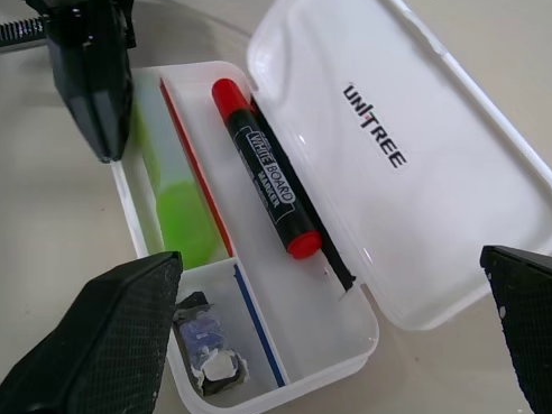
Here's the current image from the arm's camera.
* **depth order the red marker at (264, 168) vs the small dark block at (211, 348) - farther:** the red marker
